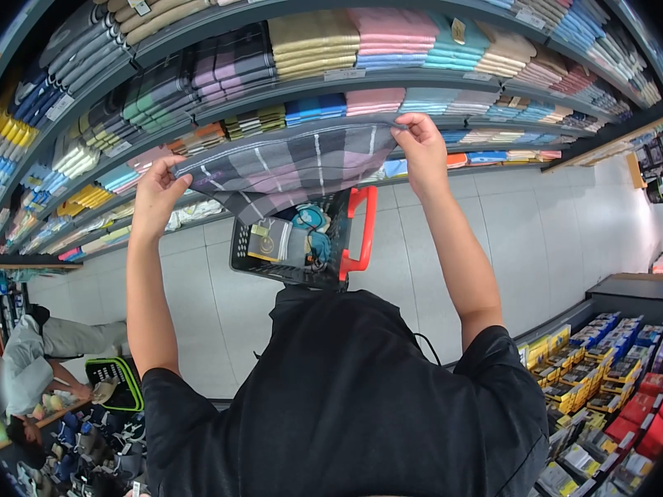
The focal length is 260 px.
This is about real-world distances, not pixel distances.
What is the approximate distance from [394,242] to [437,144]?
4.262ft

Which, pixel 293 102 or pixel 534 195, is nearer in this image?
pixel 293 102

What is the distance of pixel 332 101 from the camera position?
70.5 centimetres

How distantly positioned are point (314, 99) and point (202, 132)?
371 millimetres

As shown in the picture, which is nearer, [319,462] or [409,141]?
[319,462]

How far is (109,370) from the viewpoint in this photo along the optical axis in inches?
54.41

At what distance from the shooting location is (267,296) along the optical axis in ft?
5.036

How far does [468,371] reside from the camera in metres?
0.278

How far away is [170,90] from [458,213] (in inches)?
24.51

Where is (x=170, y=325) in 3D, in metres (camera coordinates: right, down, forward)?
(-0.257, 0.122, 0.334)

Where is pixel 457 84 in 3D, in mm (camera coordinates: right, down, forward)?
(396, -516, 604)

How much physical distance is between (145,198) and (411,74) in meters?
0.687

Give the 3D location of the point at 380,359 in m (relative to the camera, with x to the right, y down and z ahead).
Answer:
(0.062, 0.139, 0.294)

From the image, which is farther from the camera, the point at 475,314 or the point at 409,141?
the point at 475,314

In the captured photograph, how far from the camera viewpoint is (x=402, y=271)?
1.587 metres

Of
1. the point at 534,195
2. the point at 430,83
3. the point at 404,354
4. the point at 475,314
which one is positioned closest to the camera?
the point at 404,354

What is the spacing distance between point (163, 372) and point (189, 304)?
5.125ft

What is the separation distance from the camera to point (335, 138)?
34.5 cm

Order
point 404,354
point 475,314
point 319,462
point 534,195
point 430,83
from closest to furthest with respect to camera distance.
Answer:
1. point 319,462
2. point 404,354
3. point 475,314
4. point 430,83
5. point 534,195

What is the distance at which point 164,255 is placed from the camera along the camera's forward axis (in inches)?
64.98

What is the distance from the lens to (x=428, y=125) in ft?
1.039

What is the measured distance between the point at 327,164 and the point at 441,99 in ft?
2.007

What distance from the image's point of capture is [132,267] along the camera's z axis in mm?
272
